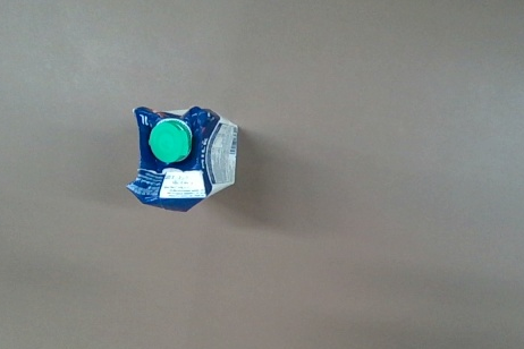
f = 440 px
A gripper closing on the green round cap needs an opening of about 3.3 centimetres.
